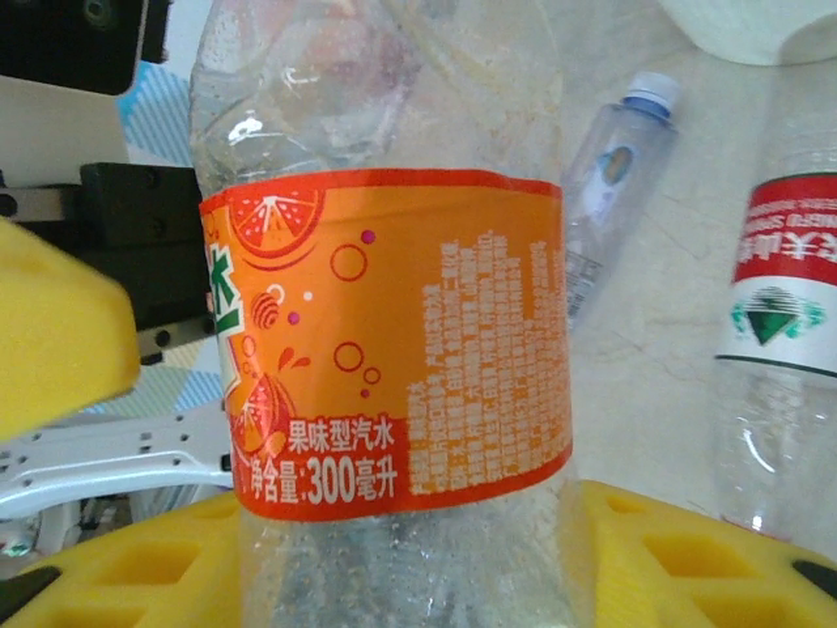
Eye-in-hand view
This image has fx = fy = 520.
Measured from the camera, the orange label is 62 millimeters away.
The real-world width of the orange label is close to 49 millimeters.
